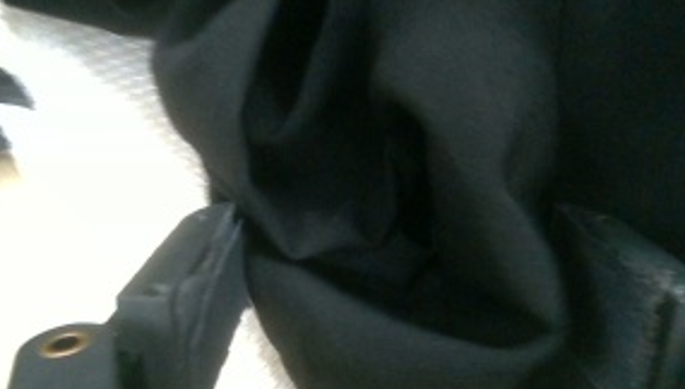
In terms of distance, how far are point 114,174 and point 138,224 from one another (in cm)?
2.8

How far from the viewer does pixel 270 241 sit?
9.6cm

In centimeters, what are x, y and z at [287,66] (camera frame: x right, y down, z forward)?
(-1.0, -2.3, 9.5)

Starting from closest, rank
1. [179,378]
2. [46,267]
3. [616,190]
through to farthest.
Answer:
[179,378]
[616,190]
[46,267]

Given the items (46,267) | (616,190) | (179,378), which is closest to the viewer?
(179,378)

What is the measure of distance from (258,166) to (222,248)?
0.02m

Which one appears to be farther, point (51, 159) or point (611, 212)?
point (51, 159)

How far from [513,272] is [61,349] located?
6.5 cm

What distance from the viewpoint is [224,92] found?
0.297 ft

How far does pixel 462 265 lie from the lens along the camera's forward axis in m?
0.09

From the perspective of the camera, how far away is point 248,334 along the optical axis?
0.10m

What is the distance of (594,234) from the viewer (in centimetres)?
8.3

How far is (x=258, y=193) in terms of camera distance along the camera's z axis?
0.10 m

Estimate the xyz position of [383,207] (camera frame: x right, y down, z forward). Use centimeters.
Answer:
(0.7, 0.2, 9.3)

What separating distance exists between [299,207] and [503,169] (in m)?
0.04

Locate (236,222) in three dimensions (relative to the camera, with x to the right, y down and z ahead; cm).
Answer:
(-1.9, 0.5, 9.2)

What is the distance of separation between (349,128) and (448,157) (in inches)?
0.79

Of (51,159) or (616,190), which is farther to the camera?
(51,159)

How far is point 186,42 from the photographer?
3.64 inches

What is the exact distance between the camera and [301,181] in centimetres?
9.5

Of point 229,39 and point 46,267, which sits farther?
point 46,267

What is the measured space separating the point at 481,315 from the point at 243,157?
0.162 feet

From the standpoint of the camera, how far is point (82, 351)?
6.2cm
